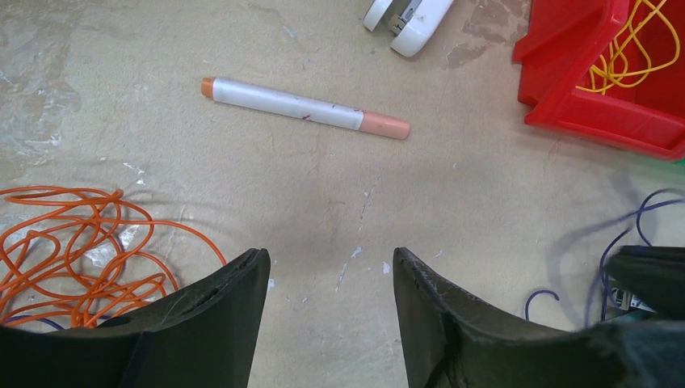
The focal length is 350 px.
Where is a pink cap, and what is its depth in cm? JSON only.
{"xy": [379, 124], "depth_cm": 21.0}
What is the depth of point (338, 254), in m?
0.212
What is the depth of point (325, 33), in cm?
21.5
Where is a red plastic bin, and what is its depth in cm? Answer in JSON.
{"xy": [631, 119], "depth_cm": 21.4}
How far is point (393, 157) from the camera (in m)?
0.222
